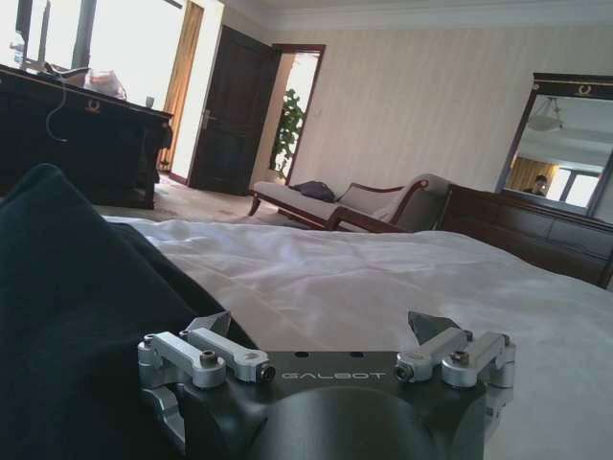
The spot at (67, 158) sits 263 cm from the camera.
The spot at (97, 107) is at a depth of 257 cm.
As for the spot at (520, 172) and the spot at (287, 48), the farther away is the spot at (287, 48).
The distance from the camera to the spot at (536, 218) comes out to 255 cm.
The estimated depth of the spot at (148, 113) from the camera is 286 cm.
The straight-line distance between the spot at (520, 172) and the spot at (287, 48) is 320 cm.
